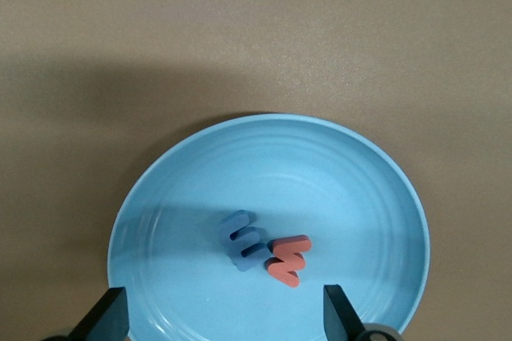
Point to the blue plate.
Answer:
(358,185)
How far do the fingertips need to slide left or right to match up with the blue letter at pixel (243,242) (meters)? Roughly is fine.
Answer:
right by 0.01
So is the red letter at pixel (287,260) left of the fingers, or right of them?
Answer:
right
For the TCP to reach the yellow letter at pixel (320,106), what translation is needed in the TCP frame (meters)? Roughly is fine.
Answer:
Not in this picture.
